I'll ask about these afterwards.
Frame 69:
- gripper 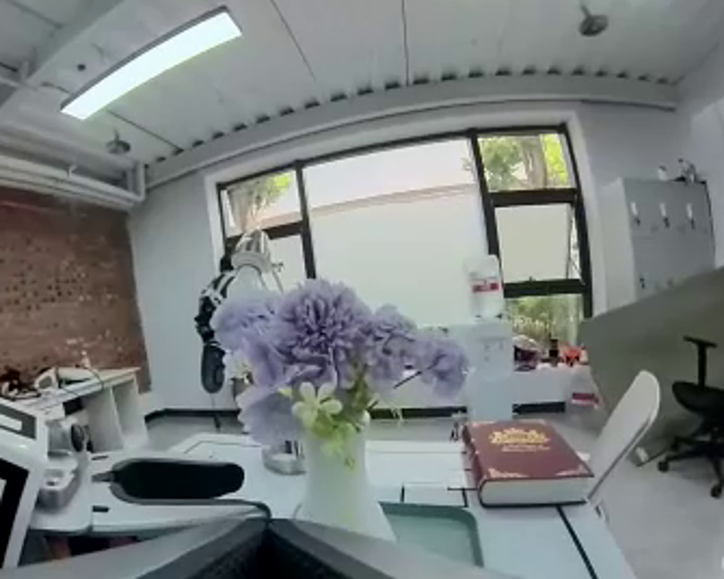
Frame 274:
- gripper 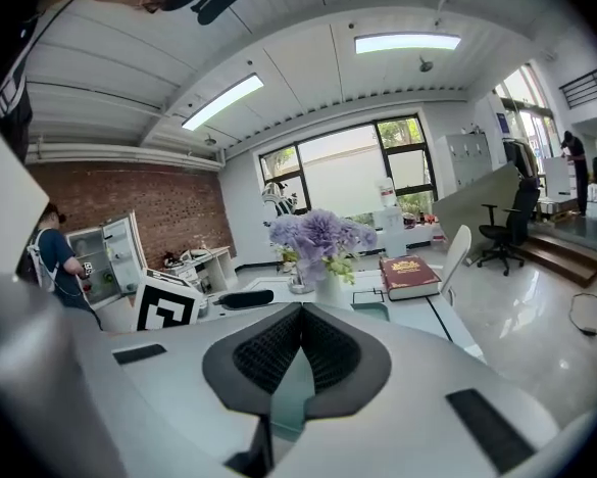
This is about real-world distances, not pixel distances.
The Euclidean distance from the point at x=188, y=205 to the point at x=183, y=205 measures 0.4 feet.
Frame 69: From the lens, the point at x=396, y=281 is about 10.5 feet away.
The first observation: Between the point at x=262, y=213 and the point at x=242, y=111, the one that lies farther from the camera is the point at x=262, y=213.
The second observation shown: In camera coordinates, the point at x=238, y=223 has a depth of 11.8 feet.
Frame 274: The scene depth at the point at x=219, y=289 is 9.2 feet.
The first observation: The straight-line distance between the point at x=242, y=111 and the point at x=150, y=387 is 10.3 feet.
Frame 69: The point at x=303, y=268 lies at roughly 10.7 feet from the camera.
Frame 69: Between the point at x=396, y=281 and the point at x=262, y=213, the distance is 5.0 feet.
